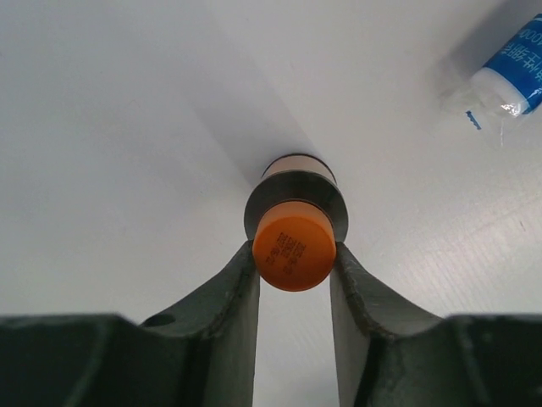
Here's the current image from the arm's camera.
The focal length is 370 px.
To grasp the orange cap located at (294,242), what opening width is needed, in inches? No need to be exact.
1
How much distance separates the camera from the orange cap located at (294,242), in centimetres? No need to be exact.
12
